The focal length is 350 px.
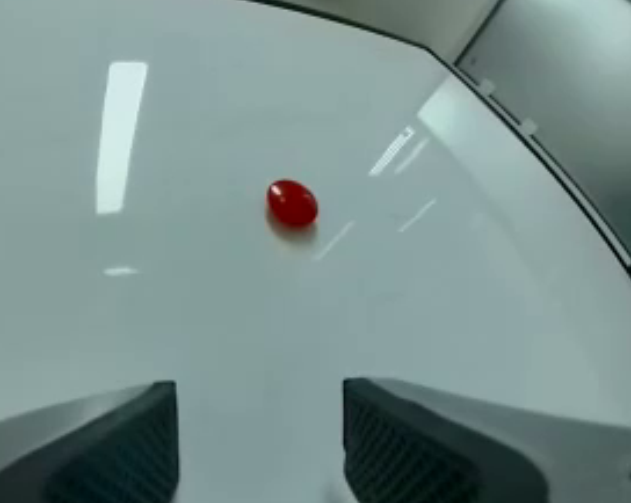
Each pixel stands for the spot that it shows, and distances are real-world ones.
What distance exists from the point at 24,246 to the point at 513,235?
0.37m

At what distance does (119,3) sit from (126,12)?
0.92 inches

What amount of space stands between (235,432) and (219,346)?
3.3 cm

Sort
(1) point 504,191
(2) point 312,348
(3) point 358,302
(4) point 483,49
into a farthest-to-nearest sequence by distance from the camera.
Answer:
(4) point 483,49 → (1) point 504,191 → (3) point 358,302 → (2) point 312,348

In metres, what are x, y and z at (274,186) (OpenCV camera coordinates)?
(-0.022, -0.036, 0.188)

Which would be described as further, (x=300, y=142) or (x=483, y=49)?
(x=483, y=49)

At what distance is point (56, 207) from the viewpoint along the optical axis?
0.13 metres

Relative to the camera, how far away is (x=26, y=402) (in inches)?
3.47

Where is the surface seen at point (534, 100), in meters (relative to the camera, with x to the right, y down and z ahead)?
(1.270, -0.820, 1.766)

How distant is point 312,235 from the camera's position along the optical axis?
0.19 m

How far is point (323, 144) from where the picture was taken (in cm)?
24.8

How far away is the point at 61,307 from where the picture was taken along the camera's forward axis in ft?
0.36

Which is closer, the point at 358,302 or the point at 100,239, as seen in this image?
the point at 100,239

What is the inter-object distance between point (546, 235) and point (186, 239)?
387 mm

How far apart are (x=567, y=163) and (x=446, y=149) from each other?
189.3cm

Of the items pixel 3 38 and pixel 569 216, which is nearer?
pixel 3 38

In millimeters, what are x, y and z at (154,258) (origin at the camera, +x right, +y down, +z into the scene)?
(-68, 4, 139)

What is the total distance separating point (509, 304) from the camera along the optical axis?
0.25 metres

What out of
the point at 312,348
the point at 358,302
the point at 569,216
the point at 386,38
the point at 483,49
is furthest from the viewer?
the point at 483,49

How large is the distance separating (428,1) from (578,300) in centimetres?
242.6

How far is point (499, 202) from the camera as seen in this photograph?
351 mm

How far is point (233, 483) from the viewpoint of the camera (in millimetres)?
110

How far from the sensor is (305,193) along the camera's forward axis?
7.65 inches
